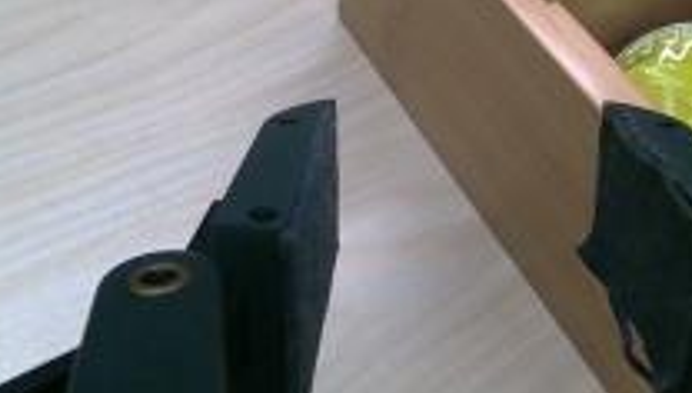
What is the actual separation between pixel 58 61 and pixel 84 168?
0.04 metres

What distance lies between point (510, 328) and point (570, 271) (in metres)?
0.03

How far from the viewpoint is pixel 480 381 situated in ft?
0.63

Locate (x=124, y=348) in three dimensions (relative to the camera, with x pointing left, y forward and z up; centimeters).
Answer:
(1.8, 6.4, -1.3)

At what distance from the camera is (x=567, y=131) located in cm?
15.9

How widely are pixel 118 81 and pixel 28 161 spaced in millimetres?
37

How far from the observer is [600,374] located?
18.9cm

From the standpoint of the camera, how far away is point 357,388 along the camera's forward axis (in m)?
0.19

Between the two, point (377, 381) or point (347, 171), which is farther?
point (347, 171)

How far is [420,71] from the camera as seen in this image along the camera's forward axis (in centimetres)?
21.4

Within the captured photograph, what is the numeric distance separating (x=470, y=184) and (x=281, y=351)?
0.466 ft

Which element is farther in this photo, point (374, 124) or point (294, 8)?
point (294, 8)

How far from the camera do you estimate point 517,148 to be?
182 mm

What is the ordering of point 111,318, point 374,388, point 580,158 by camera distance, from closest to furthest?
point 111,318
point 580,158
point 374,388

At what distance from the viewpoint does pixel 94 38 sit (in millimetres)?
247

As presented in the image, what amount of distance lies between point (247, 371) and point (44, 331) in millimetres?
132

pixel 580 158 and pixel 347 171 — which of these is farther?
pixel 347 171

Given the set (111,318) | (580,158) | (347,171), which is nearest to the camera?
(111,318)

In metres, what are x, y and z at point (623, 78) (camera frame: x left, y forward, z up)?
(-0.060, 0.149, 0.025)

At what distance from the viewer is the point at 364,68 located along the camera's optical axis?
9.65 inches

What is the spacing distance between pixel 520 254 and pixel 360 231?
46mm

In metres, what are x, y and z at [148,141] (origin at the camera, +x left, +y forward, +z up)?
(0.060, 0.226, 0.017)

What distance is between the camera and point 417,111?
22.6 centimetres
